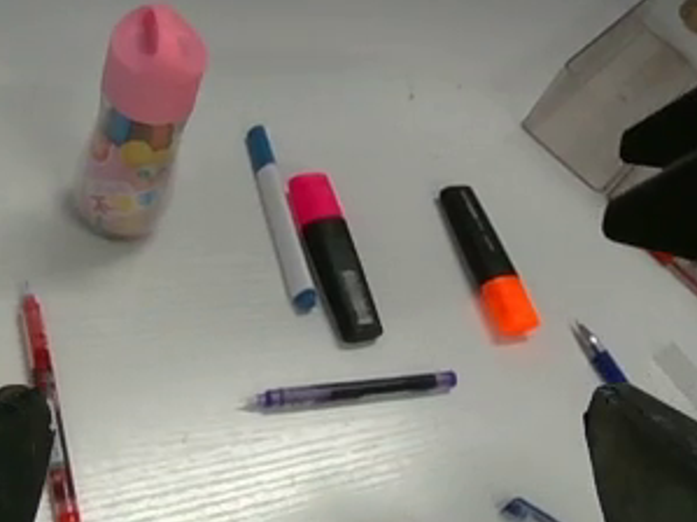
Input: Of the spot at pixel 562,108 and the spot at pixel 304,360, which sits deeper in the scene? Answer in a sentence.
Output: Ranking the spot at pixel 562,108 and the spot at pixel 304,360 by depth, the farther comes out as the spot at pixel 562,108.
Input: How far off is the spot at pixel 311,26 from whoever took this picture? Answer in a sentence.
Output: Along the camera's viewing axis, the spot at pixel 311,26 is 63.0 centimetres out.
Input: Which is nearer in depth, the spot at pixel 1,19 or the spot at pixel 469,87? Answer in a sentence.
Output: Between the spot at pixel 1,19 and the spot at pixel 469,87, the one more in the foreground is the spot at pixel 1,19.
Input: Estimate the camera's range to the spot at pixel 355,154. Answer in a sentence.
Output: The photo places the spot at pixel 355,154 at a depth of 57.6 centimetres.
Input: Give me the direct distance from the spot at pixel 469,87 to the spot at pixel 527,234. Answer in a sentence.
Output: In the real scene, the spot at pixel 469,87 and the spot at pixel 527,234 are separated by 12.8 centimetres, point to point.
